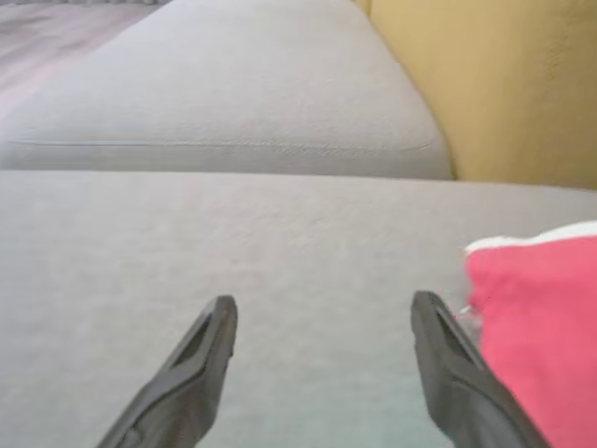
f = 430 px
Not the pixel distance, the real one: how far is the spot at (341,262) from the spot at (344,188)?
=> That's roughly 3.9 in.
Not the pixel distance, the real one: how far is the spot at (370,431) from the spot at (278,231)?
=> That's roughly 5.7 in.
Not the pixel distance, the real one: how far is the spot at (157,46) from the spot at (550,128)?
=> That's roughly 24.1 in.
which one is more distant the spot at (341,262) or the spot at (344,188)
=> The spot at (344,188) is the farther one.
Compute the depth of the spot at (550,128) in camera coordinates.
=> It's roughly 17.4 in from the lens.
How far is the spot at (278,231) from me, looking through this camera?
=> The camera is 10.8 in from the spot at (278,231).
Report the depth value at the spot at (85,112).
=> The spot at (85,112) sits about 21.2 in away.
